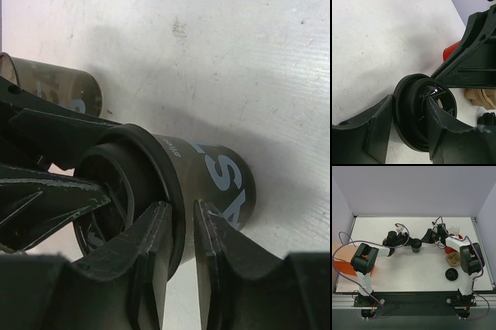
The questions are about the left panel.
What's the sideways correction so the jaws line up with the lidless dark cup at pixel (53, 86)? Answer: Left 0.120 meters.
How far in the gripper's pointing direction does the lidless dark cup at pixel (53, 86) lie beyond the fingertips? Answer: Approximately 0.166 meters.
